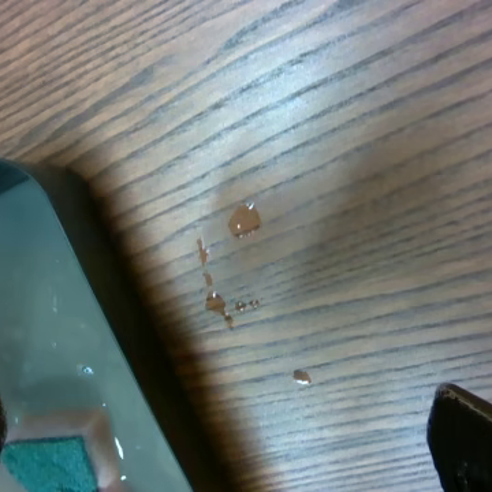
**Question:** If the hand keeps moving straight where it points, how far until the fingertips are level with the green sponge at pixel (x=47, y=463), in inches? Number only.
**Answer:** 3.2

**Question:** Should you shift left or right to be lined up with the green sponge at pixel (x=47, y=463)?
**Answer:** left

